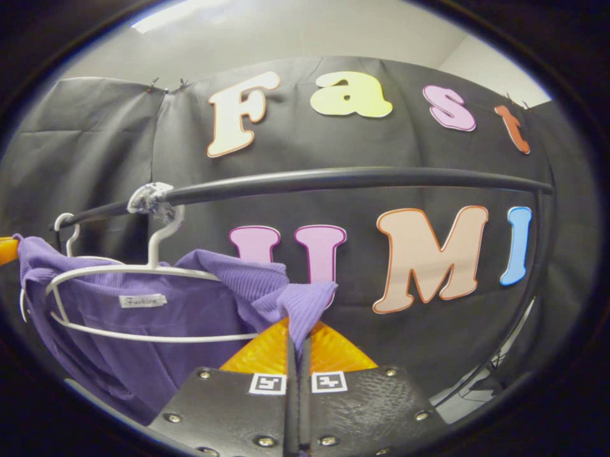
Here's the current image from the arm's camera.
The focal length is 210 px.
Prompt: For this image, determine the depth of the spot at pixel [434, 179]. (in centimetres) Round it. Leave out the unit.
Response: 15

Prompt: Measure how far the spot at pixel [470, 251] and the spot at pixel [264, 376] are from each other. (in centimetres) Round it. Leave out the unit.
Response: 58

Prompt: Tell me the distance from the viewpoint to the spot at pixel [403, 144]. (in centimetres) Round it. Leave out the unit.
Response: 45

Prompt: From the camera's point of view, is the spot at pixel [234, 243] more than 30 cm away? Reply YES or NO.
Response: YES

